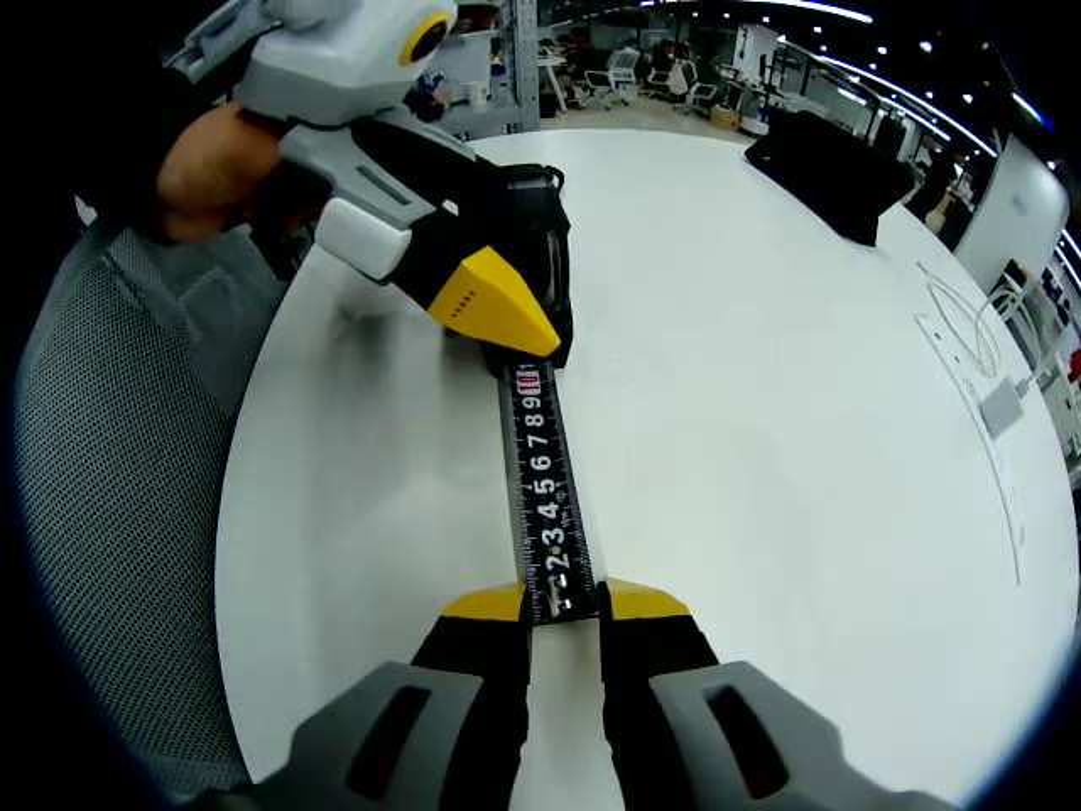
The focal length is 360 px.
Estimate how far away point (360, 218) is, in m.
0.097
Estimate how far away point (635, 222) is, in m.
0.252
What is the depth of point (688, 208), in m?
0.269
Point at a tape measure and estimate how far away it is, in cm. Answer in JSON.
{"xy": [553, 549], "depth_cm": 11.8}
